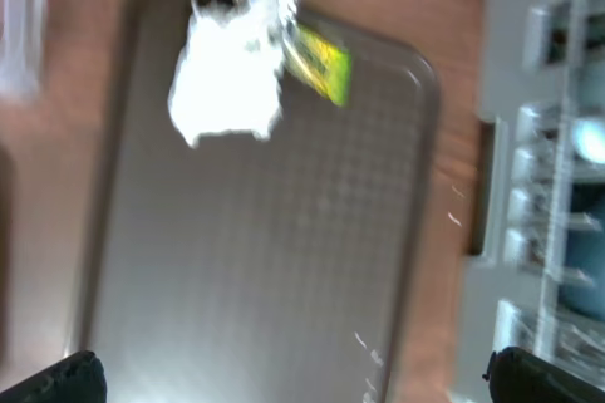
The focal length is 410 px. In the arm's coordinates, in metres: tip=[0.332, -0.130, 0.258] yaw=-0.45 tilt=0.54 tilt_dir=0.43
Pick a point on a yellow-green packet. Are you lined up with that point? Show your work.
Yellow-green packet: at (318, 62)
Spot straight below the gripper: (178, 250)
Error right in the picture ~ 0.118 m
Error up in the picture ~ 0.167 m
Picture right, in the arm's axes = (cos(yaw), sin(yaw)) = (cos(-0.45), sin(-0.45)) = (0.900, -0.435)
Picture up, in the arm's axes = (-sin(yaw), cos(yaw)) = (0.435, 0.900)
Move = error right * picture right + error up * picture up = 0.118 * (0.900, -0.435) + 0.167 * (0.435, 0.900) = (0.179, 0.099) m
Goal = tip + move = (0.332, -0.130) + (0.179, 0.099) = (0.511, -0.031) m
Length of the move = sqrt(0.179**2 + 0.099**2) = 0.205 m
Lined up (within 0.02 m)? 0.205 >= 0.02, so no
